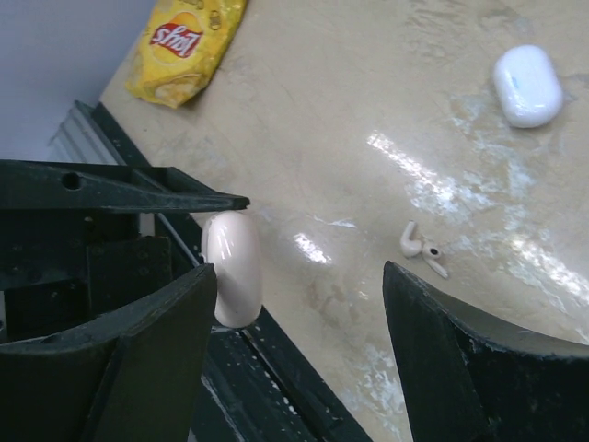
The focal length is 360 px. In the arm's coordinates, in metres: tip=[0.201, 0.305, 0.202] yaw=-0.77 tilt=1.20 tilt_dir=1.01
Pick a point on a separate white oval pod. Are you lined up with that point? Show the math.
Separate white oval pod: pixel (230, 246)
Spot straight below the gripper: (406, 298)
Gap right in the picture: about -0.026 m
Gap up in the picture: about 0.011 m
Picture right, in the arm's axes = (cos(yaw), sin(yaw)) = (cos(-0.77), sin(-0.77)) = (0.718, -0.696)
Picture up, in the arm's axes = (-sin(yaw), cos(yaw)) = (0.696, 0.718)
Move = gap right * picture right + gap up * picture up = -0.026 * (0.718, -0.696) + 0.011 * (0.696, 0.718) = (-0.011, 0.026) m
Target = tip + move = (0.201, 0.305) + (-0.011, 0.026) = (0.190, 0.331) m
Length of the move = sqrt((-0.011)^2 + 0.026^2) = 0.028 m
Lined up (within 0.02 m)? 0.028 >= 0.02, so no
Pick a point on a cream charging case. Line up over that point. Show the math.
Cream charging case: pixel (528, 87)
Spot straight below the gripper: (406, 298)
Gap right in the picture: about 0.111 m
Gap up in the picture: about 0.150 m
Picture right, in the arm's axes = (cos(yaw), sin(yaw)) = (cos(-0.77), sin(-0.77)) = (0.718, -0.696)
Picture up, in the arm's axes = (-sin(yaw), cos(yaw)) = (0.696, 0.718)
Move = gap right * picture right + gap up * picture up = 0.111 * (0.718, -0.696) + 0.150 * (0.696, 0.718) = (0.184, 0.030) m
Target = tip + move = (0.201, 0.305) + (0.184, 0.030) = (0.385, 0.335) m
Length of the move = sqrt(0.184^2 + 0.030^2) = 0.186 m
Lined up already (within 0.02 m)? 0.186 >= 0.02, so no
